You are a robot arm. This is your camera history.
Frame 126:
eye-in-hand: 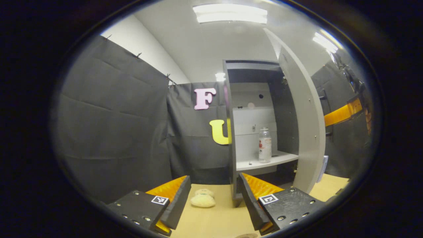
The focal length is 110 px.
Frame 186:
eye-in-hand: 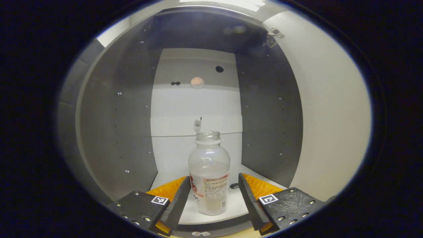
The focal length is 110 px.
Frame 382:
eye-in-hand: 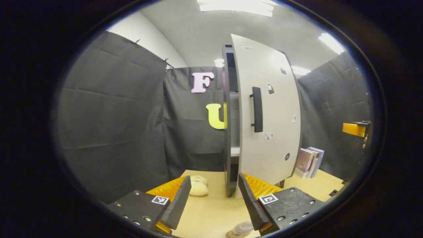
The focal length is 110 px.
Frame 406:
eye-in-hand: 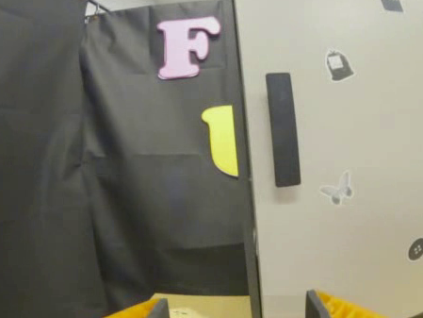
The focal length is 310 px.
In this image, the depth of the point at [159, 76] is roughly 1.271m.
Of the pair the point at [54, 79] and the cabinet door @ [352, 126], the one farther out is the point at [54, 79].
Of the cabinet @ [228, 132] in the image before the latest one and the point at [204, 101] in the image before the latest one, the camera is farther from the point at [204, 101] in the image before the latest one.
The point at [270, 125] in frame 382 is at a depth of 0.303m.
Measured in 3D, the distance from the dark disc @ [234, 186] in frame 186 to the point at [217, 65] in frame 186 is 0.548m.
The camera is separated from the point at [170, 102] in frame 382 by 1.140m.
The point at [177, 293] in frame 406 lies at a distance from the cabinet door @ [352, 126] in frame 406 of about 1.039m.
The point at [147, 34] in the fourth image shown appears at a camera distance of 1.325m.
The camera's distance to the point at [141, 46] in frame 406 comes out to 1.306m.
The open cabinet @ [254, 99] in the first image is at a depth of 0.772m.
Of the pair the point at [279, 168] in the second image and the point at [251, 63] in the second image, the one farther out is the point at [251, 63] in the second image.
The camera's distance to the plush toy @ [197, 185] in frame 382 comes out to 0.511m.
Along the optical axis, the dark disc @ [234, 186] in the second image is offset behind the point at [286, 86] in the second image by 0.060m.
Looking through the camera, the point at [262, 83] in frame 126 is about 0.790m away.
